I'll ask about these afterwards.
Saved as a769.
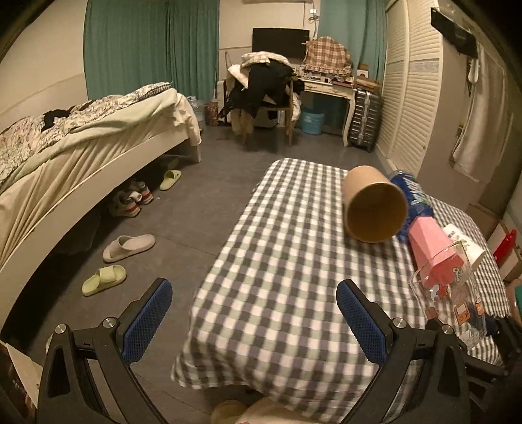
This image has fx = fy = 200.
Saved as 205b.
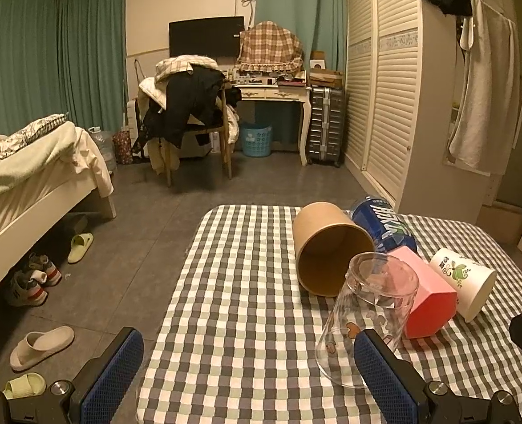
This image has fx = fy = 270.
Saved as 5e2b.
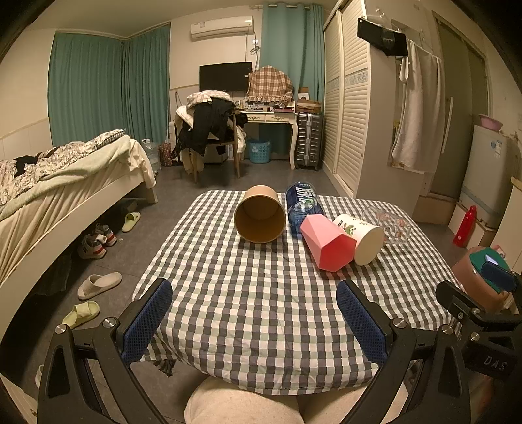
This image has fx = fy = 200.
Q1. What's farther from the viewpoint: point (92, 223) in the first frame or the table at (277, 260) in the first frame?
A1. Point (92, 223) in the first frame is deeper.

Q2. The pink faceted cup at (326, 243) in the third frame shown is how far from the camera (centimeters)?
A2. The depth is 26.5 centimeters.

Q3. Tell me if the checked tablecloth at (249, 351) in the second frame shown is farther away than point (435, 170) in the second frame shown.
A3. Nope.

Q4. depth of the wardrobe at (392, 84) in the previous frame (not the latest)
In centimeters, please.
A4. Somewhere near 146.5 centimeters.

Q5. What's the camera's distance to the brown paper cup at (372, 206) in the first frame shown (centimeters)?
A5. The brown paper cup at (372, 206) in the first frame shown sits about 27.5 centimeters away.

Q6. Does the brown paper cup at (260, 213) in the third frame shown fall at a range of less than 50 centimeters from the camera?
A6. Yep.

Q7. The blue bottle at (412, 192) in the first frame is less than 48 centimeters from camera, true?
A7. Yep.

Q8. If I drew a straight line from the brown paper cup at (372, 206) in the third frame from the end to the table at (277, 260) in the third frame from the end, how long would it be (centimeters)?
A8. ~18.2 centimeters

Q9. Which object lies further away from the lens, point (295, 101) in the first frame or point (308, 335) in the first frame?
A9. Point (295, 101) in the first frame is the farther one.

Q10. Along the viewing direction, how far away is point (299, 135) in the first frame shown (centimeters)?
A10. 219.7 centimeters from the camera.

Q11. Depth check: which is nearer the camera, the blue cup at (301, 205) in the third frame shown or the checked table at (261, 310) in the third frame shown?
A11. The checked table, I think.

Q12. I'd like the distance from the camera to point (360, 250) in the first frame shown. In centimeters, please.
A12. That's 23.2 centimeters.

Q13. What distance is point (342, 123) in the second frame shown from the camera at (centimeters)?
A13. 222.9 centimeters or so.

